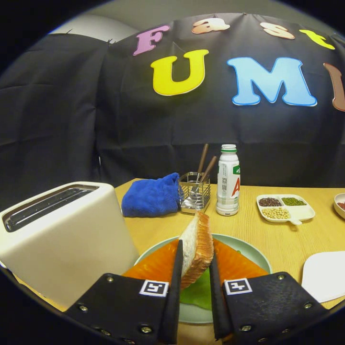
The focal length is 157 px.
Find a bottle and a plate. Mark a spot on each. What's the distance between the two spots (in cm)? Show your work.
Bottle: at (228, 179), depth ≈ 37.8 cm
Plate: at (253, 249), depth ≈ 22.7 cm
Difference across the image ≈ 13.4 cm
Depth difference = 37.8 - 22.7 = 15.1 cm
Distance = √(difference across the image² + depth difference²) = √(13.4² + 15.1²) = 20.2 cm
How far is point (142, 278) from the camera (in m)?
0.073
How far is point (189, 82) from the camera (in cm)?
59.5
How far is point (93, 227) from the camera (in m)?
0.143
